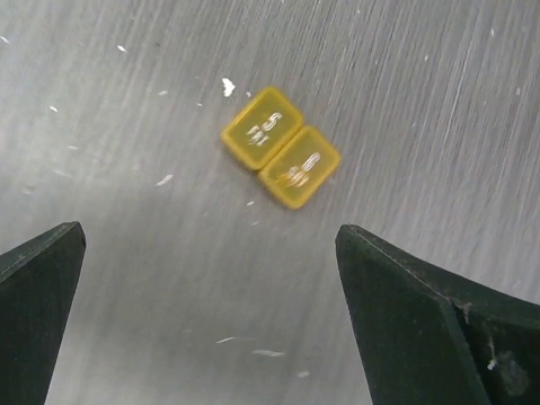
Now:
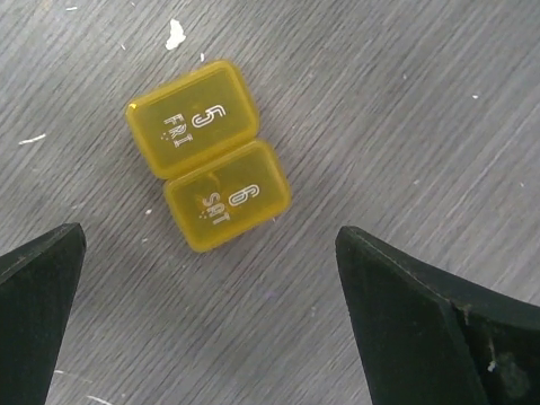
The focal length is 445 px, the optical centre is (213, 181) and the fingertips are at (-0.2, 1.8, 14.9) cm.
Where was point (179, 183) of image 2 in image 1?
[269, 168]
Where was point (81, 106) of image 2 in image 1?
[187, 149]
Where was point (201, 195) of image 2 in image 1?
[284, 171]
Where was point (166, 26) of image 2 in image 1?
[220, 83]
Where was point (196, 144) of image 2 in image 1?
[271, 140]
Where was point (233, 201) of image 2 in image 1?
[306, 167]
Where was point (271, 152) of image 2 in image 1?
[316, 130]
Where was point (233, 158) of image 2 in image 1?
[295, 142]
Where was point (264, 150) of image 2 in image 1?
[312, 130]
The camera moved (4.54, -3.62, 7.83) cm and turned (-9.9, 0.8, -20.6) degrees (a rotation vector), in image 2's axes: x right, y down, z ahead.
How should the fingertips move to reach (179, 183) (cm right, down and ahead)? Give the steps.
Match in image 1: (269, 168)
Lens distortion: small
Without the rotation = (269, 168) rotated by (9.9, -0.8, 20.6) degrees = (279, 112)
Shift in x = 279 − 179 = 100 px
Pixels from centre = 279 − 213 = 66 px
Depth = (focal length × move right − pixels from centre × move ahead) ÷ shift = (445 × 4.54 − 66 × 7.83) ÷ 100 = (2020.3 − 516.78) ÷ 100 = 1503.52 ÷ 100 = 15.0 cm
Right of the camera = (x − centre x) × depth ÷ focal length = (179 − 213) × 15.0 ÷ 445 = -1.1 cm
Down from the camera = (y − centre y) × depth ÷ focal length = (183 − 181) × 15.0 ÷ 445 = 0.1 cm
Offset = (right, down, depth) − fingertips = (-1.1, 0.1, 15.0) − (-0.2, 1.8, 14.9) = (-0.9, -1.7, 0.1) cm
Between the fingers? maybe
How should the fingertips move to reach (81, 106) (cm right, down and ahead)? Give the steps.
Match in image 1: (187, 149)
Lens distortion: small
Without the rotation = (187, 149) rotated by (9.9, -0.8, 20.6) degrees = (207, 63)
Shift in x = 207 − 81 = 126 px
Pixels from centre = 207 − 213 = -6 px
Depth = (focal length × move right − pixels from centre × move ahead) ÷ shift = (445 × 4.54 − (-6) × 7.83) ÷ 126 = (2020.3 − (-46.98)) ÷ 126 = 2067.28 ÷ 126 = 16.4 cm
Right of the camera = (x − centre x) × depth ÷ focal length = (81 − 213) × 16.4 ÷ 445 = -4.9 cm
Down from the camera = (y − centre y) × depth ÷ focal length = (106 − 181) × 16.4 ÷ 445 = -2.8 cm
Offset = (right, down, depth) − fingertips = (-4.9, -2.8, 16.4) − (-0.2, 1.8, 14.9) = (-4.7, -4.6, 1.5) cm
Between the fingers? no
